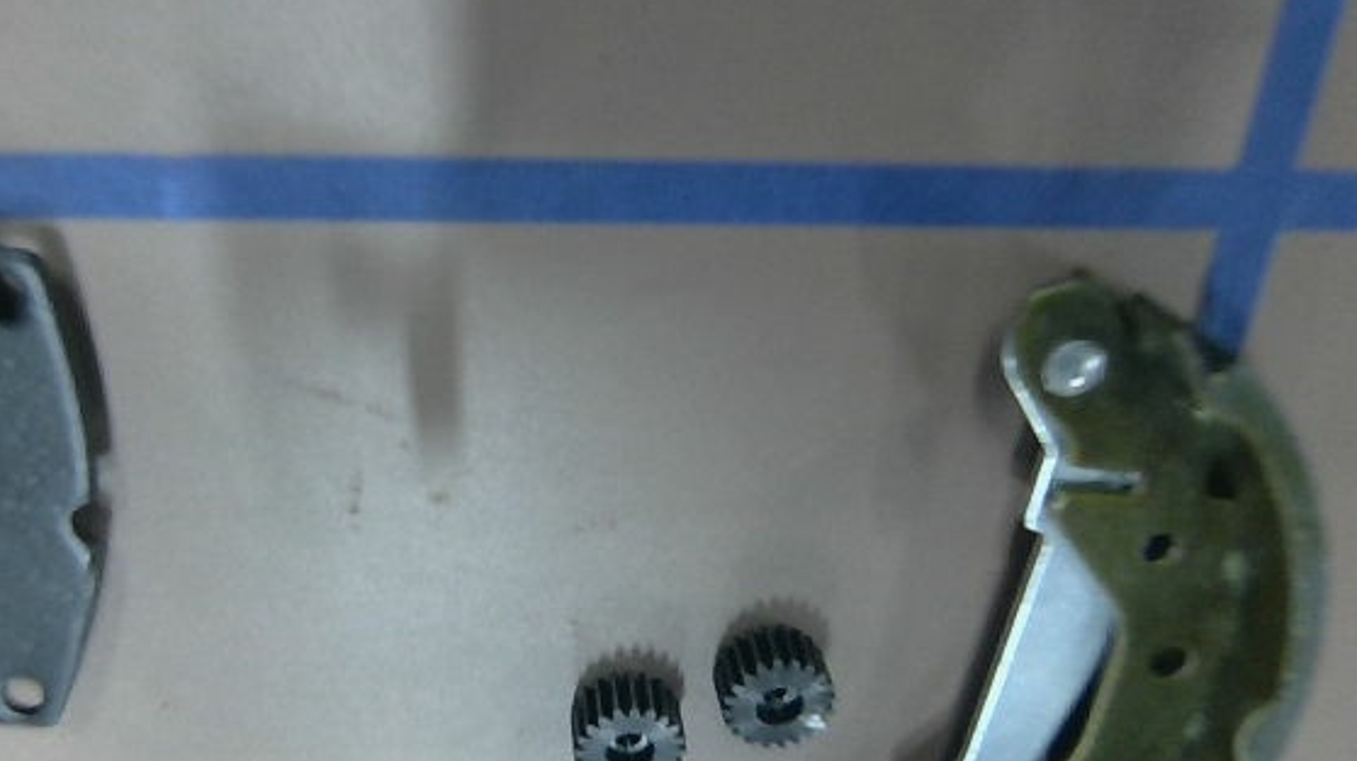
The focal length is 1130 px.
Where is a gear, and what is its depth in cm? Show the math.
Position in the image: (769, 669)
Opposite edges: (754, 628), (792, 743)
Size in pixels = √((792 - 754)² + (743 - 628)²) = 121 px
Actual size ≈ 2.3 cm
Distance = focal length × actual size / size in pixels = 1130 × 2.3 / 121 = 21.5 cm
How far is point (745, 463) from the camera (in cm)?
19.9
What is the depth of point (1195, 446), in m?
0.18
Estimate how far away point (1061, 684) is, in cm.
20.9
